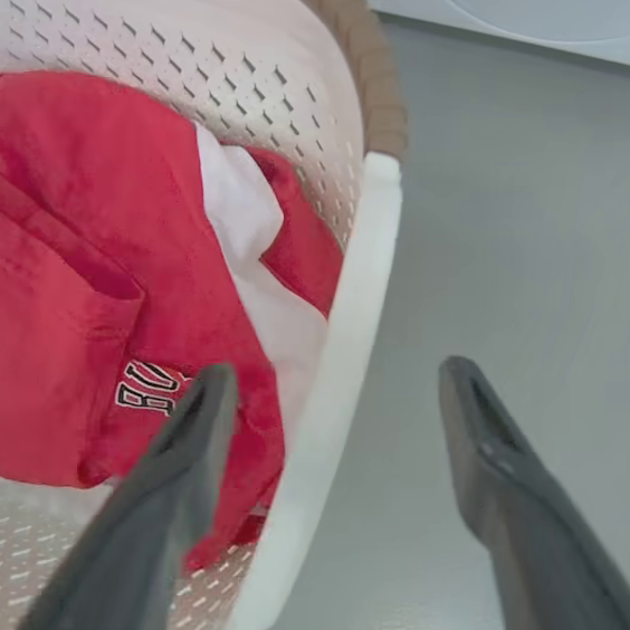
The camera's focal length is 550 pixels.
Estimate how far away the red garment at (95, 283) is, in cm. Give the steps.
True size ≈ 15.1 cm
Edges: (18, 479), (165, 107)
Apparent size = √((165 − 18)² + (479 − 107)²) = 400 px
Depth = focal length × true size ÷ apparent size = 550 × 15.1 ÷ 400 = 20.8 cm
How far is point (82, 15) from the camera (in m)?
0.19
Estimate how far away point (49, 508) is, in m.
0.25
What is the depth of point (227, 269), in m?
0.21
